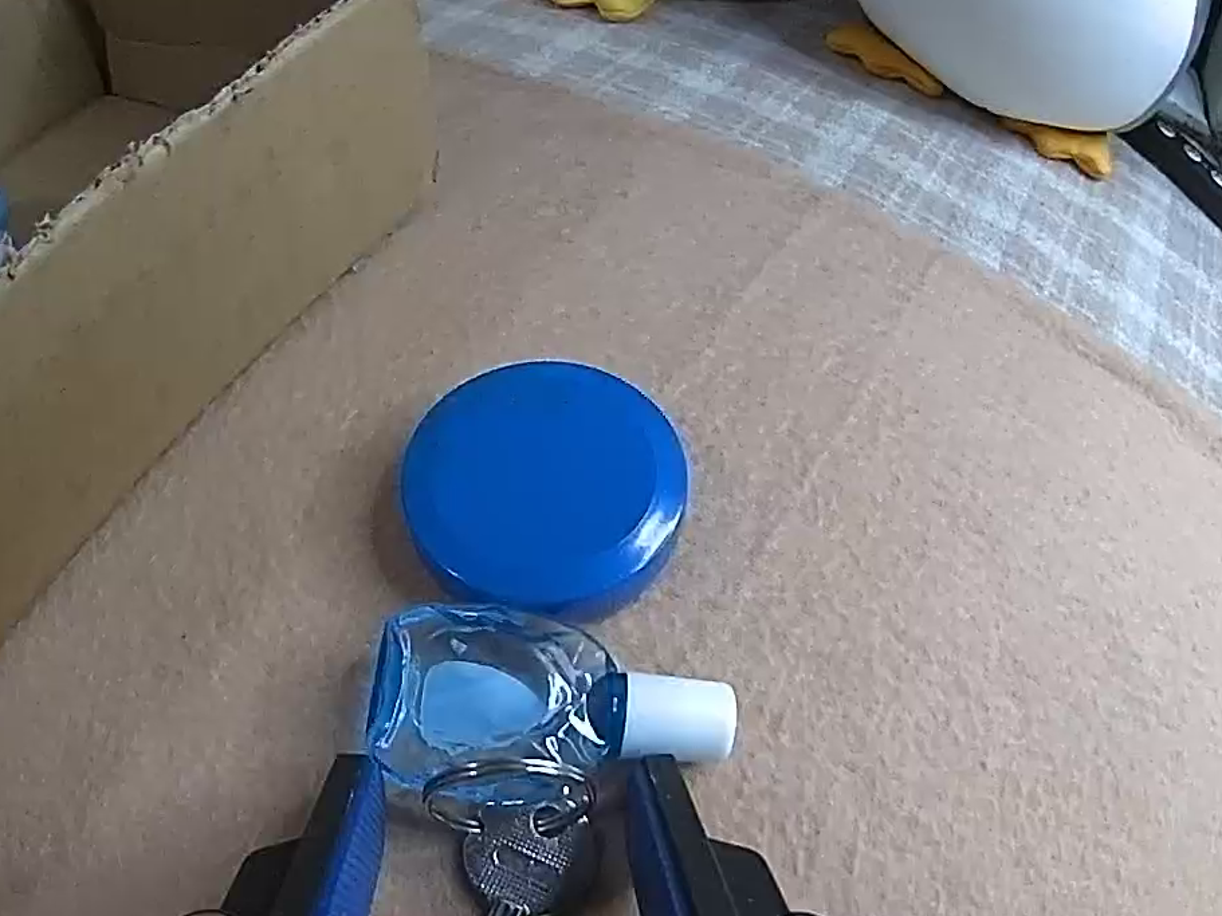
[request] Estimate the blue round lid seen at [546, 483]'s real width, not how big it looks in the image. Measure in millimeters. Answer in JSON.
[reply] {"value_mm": 49}
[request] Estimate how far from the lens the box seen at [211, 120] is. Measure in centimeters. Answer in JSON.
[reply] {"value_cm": 11.5}
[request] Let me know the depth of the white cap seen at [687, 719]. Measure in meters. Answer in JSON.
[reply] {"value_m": 0.119}
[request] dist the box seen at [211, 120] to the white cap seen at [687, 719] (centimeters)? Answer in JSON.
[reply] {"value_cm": 12.1}
